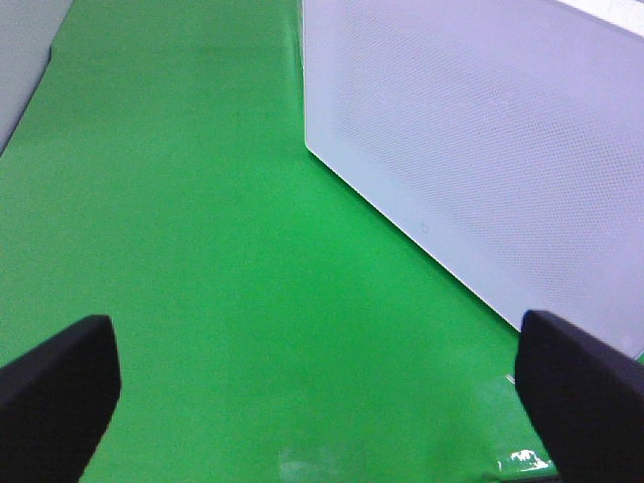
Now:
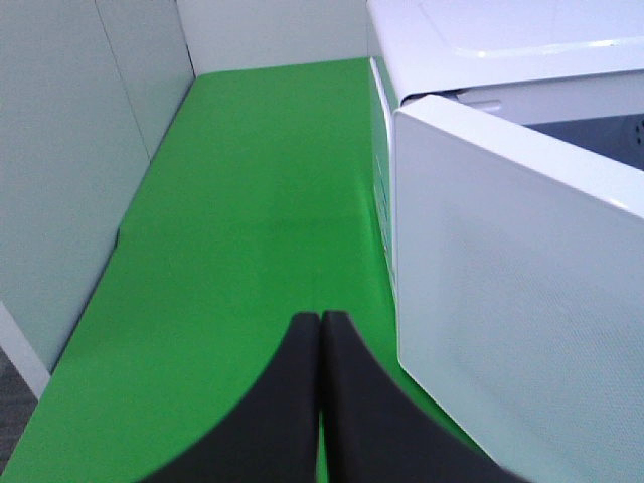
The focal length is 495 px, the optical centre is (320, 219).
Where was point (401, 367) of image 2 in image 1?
[308, 149]
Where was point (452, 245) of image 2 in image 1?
[342, 16]
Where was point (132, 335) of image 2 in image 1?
[72, 128]
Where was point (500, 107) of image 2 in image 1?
out of view
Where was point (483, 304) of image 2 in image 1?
[362, 64]
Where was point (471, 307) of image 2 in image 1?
[354, 71]
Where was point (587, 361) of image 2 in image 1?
[421, 87]
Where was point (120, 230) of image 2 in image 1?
[52, 47]
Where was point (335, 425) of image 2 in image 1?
on the gripper
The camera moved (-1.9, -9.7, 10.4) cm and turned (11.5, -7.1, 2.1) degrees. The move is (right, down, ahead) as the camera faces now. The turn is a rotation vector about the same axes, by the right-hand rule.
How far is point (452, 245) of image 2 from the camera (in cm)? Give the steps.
Match in image 1: (342, 16)
Lens distortion: small
Without the rotation = (342, 16) rotated by (-11.5, 7.1, -2.1) degrees = (396, 121)
Shift in y = 121 - 245 = -124 px
Pixels from centre = 121 - 219 = -98 px
Depth = (focal length × move down - pixels from centre × move ahead) / shift = (495 × (-9.7) - (-98) × 10.4) / (-124) = (-4801.5 - (-1019.2)) / (-124) = -3782.3 / (-124) = 30.5 cm
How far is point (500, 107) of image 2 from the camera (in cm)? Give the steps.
Match in image 1: out of view, so can't triangulate
Depth by eye ≈ 30.3 cm
